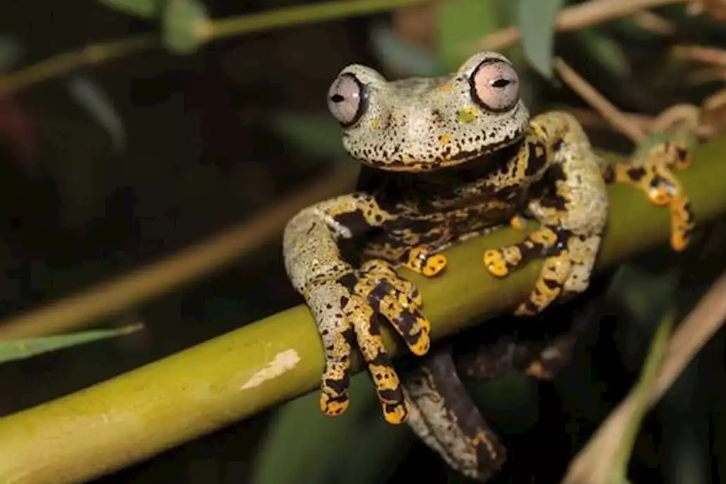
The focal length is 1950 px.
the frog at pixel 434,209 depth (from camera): 21 centimeters.
